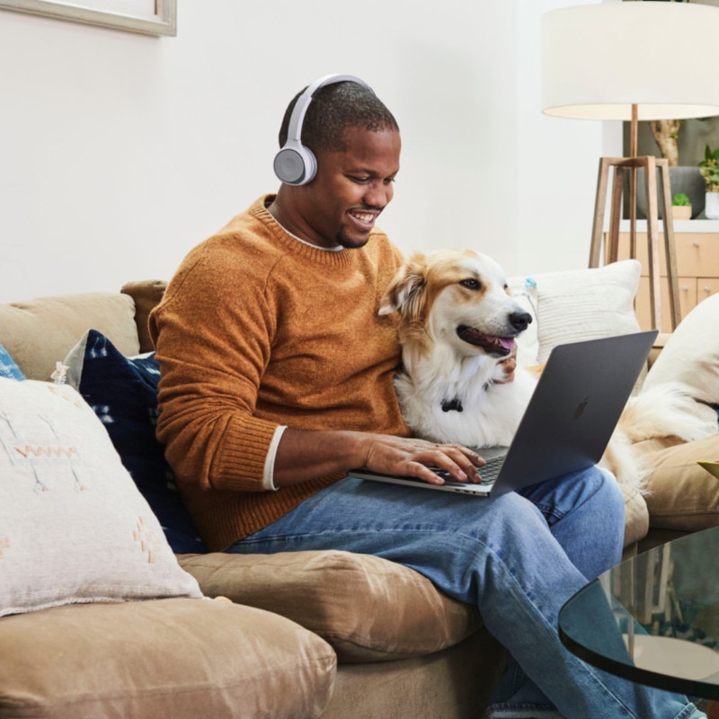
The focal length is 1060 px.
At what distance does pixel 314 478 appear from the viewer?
5.22 feet

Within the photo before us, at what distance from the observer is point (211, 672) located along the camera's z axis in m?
1.07

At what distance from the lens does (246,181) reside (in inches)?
109

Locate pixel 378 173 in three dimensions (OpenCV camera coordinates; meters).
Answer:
(0.03, -0.30, 1.71)

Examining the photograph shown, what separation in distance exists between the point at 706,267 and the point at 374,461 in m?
3.49

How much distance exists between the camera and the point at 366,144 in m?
1.68

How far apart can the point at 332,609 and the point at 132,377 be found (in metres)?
0.55

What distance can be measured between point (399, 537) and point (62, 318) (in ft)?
2.49

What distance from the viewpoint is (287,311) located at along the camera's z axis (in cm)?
165

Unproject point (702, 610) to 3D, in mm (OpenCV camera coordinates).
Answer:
(423, 310, 1305)

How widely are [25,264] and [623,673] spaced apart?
1569 millimetres

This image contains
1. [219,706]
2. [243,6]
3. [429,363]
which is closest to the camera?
[219,706]

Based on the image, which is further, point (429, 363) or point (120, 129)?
point (120, 129)

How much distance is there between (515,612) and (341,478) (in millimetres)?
364

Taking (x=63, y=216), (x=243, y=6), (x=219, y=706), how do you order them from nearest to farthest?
1. (x=219, y=706)
2. (x=63, y=216)
3. (x=243, y=6)

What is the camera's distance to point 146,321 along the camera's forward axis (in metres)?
2.12

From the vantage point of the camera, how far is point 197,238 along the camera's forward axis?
263cm

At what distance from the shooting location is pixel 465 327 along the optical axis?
186 cm

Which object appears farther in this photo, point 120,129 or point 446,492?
point 120,129

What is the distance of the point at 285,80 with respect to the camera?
2887 millimetres

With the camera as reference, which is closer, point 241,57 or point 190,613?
point 190,613

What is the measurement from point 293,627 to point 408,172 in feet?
7.77

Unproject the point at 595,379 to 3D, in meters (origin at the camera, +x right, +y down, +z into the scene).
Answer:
(0.36, 0.03, 1.60)
